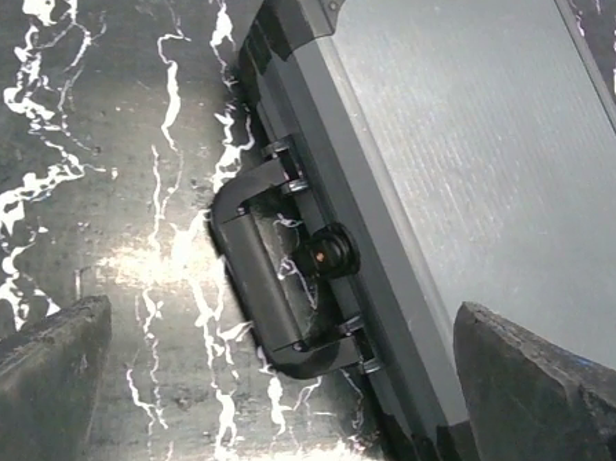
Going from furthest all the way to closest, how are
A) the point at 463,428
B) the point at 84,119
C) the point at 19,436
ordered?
the point at 84,119 > the point at 463,428 > the point at 19,436

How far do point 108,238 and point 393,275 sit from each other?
17.8 centimetres

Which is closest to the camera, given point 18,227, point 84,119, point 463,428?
point 463,428

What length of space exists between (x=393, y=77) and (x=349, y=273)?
118 millimetres

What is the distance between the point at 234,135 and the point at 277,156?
0.053 meters

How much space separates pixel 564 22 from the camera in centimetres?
40.3

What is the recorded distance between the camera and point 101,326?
0.145 metres

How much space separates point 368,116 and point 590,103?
164 millimetres

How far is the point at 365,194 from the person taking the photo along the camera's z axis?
0.331 metres

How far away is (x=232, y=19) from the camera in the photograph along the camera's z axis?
432mm

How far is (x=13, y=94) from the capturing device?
0.367m

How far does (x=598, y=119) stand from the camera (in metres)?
0.396

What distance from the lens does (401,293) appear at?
32.8cm

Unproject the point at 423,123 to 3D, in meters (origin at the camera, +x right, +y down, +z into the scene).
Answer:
(0.067, -0.062, 0.348)

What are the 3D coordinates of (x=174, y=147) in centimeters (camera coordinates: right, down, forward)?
(-8.9, -5.5, 39.7)

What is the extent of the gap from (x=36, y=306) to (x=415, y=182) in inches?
9.17

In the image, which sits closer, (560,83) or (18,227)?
(18,227)

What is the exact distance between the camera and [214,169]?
40.3 centimetres

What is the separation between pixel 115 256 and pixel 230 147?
0.108 metres

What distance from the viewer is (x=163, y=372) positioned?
1.193 feet

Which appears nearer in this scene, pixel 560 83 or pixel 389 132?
pixel 389 132

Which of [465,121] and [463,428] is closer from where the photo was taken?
[463,428]

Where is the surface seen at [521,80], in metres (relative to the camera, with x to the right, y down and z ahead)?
(0.134, -0.095, 0.380)
